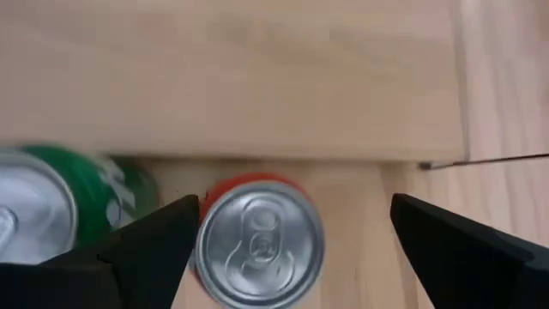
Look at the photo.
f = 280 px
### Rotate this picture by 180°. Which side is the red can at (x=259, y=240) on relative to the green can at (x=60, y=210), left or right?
left

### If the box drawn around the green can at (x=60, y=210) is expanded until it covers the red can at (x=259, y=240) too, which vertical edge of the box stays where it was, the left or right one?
left

